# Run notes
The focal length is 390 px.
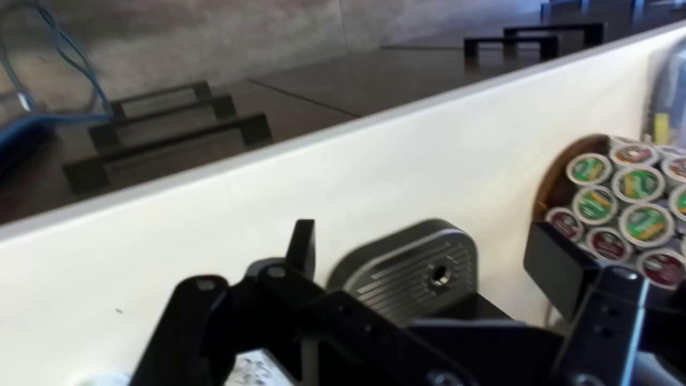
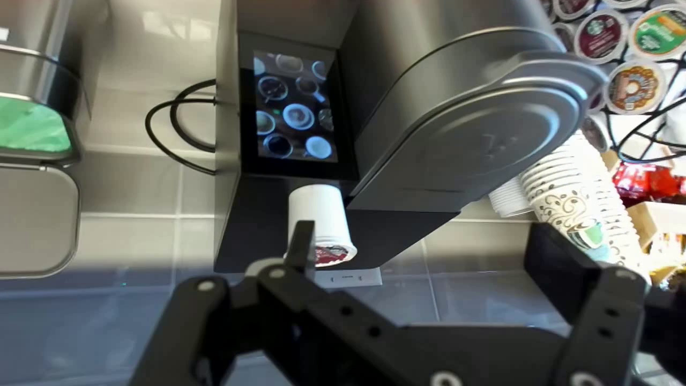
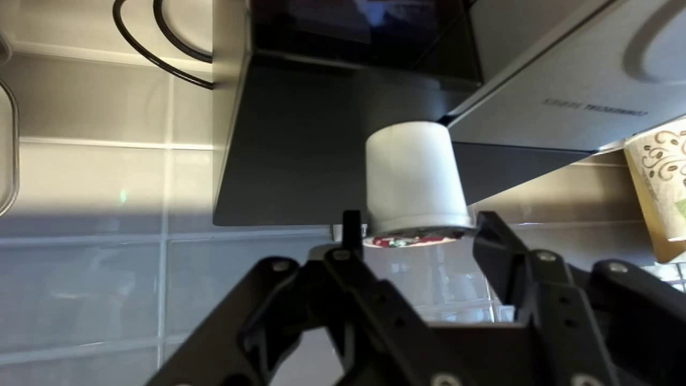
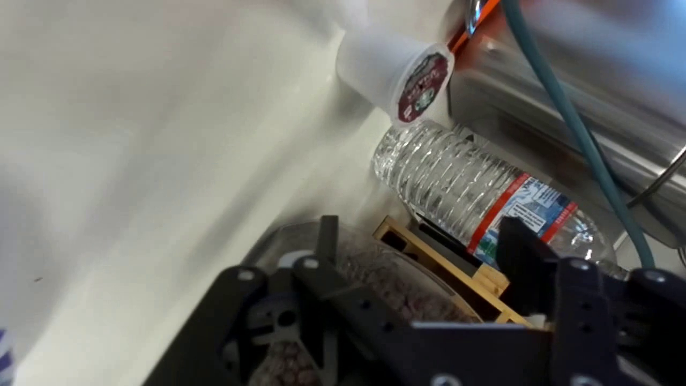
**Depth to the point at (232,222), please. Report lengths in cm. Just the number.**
23.2

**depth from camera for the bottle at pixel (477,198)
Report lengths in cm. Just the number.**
27.7

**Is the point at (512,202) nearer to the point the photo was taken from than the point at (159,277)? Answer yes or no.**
No

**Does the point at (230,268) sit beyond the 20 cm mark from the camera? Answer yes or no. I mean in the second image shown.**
Yes

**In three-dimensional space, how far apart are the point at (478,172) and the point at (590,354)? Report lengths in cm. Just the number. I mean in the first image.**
43.4

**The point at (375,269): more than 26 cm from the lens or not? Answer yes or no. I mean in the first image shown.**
Yes

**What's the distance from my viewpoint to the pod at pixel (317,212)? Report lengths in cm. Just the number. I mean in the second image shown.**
25.6

